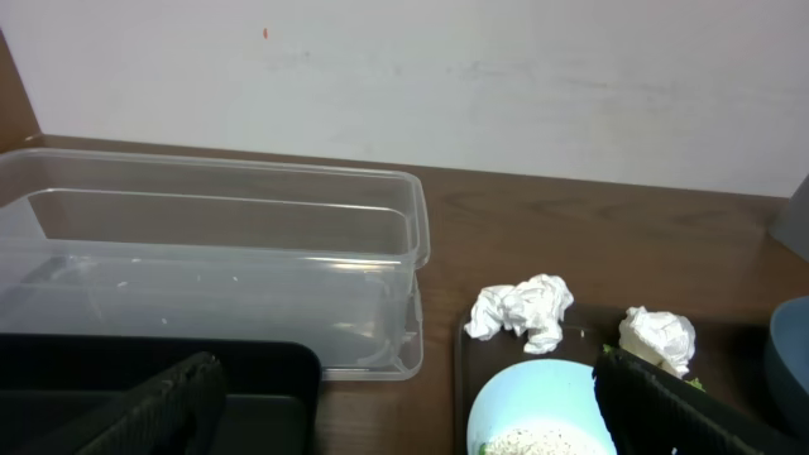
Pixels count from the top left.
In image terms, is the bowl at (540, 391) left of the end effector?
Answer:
No.
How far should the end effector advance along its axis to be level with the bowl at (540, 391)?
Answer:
4.4 in.
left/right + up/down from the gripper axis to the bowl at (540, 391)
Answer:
3.2 in to the right and 5.0 in down.
